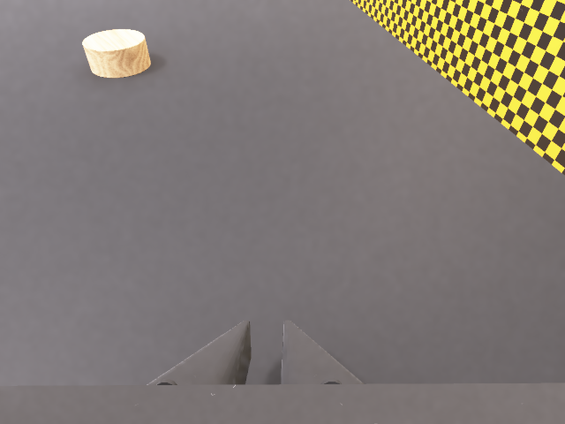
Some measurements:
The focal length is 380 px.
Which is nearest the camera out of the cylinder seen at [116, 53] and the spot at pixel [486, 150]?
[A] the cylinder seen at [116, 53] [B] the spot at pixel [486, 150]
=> B
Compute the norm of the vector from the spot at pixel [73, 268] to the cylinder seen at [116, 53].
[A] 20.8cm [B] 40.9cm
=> A
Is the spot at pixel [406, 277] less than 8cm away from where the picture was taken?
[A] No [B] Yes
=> A
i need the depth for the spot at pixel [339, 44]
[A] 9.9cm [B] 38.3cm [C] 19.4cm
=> B
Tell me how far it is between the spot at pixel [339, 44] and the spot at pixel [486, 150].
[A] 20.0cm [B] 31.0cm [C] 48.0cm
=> A
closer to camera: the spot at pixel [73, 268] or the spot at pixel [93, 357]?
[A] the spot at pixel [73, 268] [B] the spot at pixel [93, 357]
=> B
